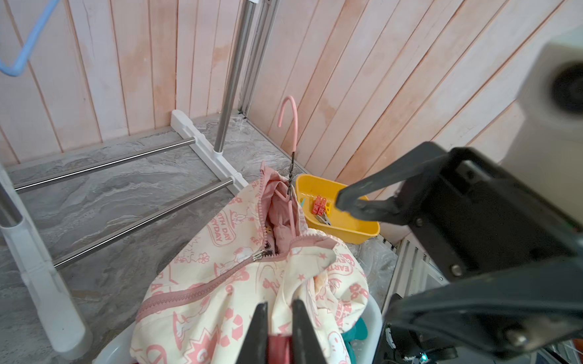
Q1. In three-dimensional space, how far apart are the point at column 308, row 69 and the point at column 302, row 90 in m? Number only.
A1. 0.060

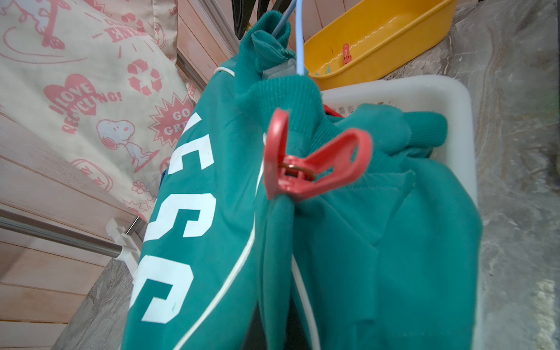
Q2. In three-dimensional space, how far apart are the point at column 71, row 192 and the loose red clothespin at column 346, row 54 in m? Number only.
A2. 0.685

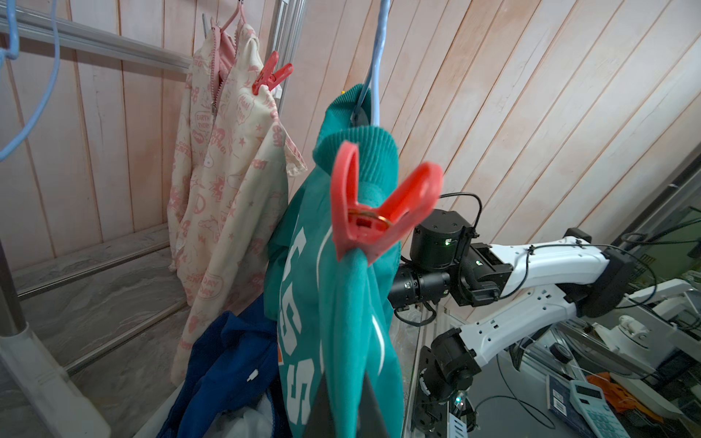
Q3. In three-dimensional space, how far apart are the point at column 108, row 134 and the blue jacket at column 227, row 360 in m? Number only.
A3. 0.490

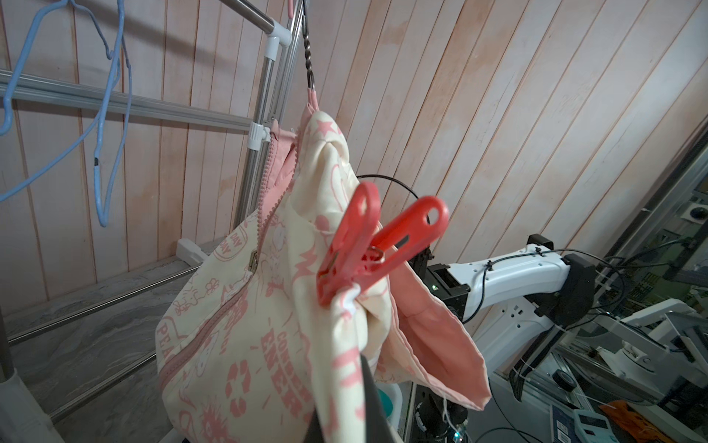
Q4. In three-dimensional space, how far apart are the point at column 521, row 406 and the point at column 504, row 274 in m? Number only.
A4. 0.565

